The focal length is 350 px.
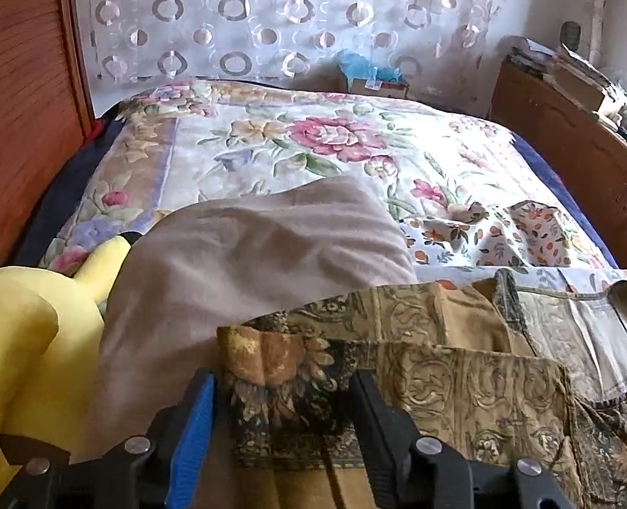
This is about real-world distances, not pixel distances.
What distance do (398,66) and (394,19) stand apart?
0.916ft

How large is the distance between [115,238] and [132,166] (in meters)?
0.28

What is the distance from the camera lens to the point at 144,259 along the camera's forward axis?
0.509 feet

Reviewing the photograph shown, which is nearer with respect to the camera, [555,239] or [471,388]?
[471,388]

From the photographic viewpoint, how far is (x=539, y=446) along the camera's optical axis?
0.13 meters

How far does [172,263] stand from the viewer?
0.15 m

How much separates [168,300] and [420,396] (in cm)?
10.8

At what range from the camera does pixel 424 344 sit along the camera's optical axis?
0.13m

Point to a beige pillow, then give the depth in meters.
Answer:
(246, 265), 0.150 meters

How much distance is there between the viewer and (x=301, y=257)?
154 millimetres

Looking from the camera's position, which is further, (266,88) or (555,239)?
(266,88)

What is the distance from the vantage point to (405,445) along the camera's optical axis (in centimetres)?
7.3

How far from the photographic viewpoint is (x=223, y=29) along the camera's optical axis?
144.8 centimetres

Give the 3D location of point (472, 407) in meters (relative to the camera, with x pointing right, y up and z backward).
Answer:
(0.070, -0.063, -0.131)

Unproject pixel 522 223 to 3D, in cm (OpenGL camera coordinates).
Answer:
(51.2, 9.0, -75.1)

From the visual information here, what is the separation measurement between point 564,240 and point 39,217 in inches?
43.67

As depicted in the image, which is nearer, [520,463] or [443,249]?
[520,463]

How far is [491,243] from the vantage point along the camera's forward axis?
25.05 inches
